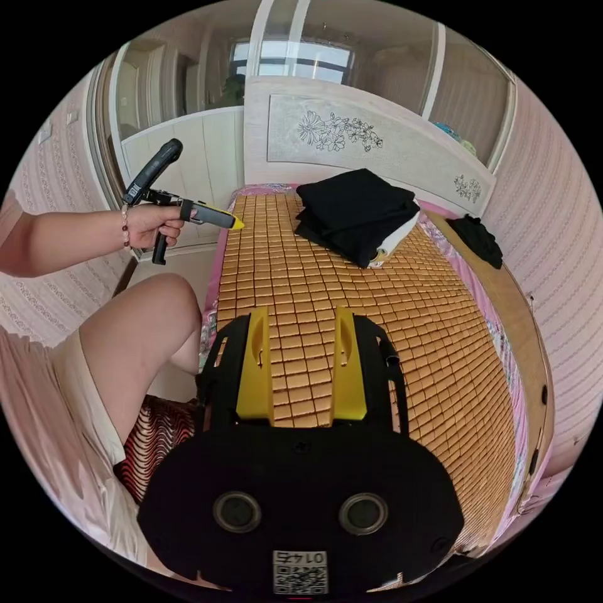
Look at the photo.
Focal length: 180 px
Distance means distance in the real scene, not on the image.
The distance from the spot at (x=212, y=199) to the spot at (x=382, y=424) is 53 inches.
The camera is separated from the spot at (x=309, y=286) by 17 inches.
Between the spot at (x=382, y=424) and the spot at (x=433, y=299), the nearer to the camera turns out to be the spot at (x=382, y=424).
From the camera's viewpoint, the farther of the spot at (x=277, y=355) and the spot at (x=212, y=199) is the spot at (x=212, y=199).
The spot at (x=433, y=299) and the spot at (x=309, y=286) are 16 inches apart.
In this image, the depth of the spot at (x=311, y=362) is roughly 14 inches.
